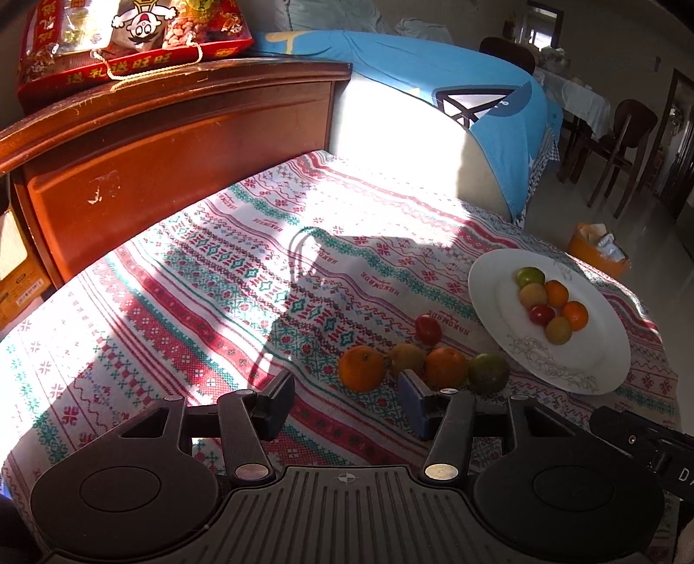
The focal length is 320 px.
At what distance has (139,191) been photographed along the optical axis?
0.265 meters

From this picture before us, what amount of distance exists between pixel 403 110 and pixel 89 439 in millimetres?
517

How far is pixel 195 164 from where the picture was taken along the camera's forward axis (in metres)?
0.310

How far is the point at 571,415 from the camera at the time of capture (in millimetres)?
207

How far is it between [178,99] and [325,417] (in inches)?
12.00

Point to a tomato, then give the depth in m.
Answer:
(429, 329), 0.247 m

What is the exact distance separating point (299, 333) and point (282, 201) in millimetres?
204

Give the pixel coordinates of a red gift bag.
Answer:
[129, 40]

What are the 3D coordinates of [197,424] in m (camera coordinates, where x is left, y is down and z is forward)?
(0.046, 0.038, 0.086)

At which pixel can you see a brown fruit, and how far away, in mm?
(407, 358), 216 mm

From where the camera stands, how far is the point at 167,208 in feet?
1.008

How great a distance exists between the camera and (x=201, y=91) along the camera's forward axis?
0.249 m

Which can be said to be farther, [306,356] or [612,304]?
[612,304]

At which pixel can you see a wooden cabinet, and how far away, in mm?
(172, 142), 269 mm

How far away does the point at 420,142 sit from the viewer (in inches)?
16.68

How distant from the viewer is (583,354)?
25.2cm

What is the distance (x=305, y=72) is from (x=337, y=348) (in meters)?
0.353

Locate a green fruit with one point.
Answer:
[488, 373]

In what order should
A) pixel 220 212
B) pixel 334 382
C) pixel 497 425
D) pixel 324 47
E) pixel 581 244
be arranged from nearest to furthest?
pixel 497 425
pixel 334 382
pixel 220 212
pixel 324 47
pixel 581 244

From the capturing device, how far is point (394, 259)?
32.8 cm

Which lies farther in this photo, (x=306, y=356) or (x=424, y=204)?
(x=424, y=204)

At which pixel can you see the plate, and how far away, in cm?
[499,277], 31.6 cm

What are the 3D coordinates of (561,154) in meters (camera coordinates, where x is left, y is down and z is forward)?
(-1.822, -1.243, 2.121)
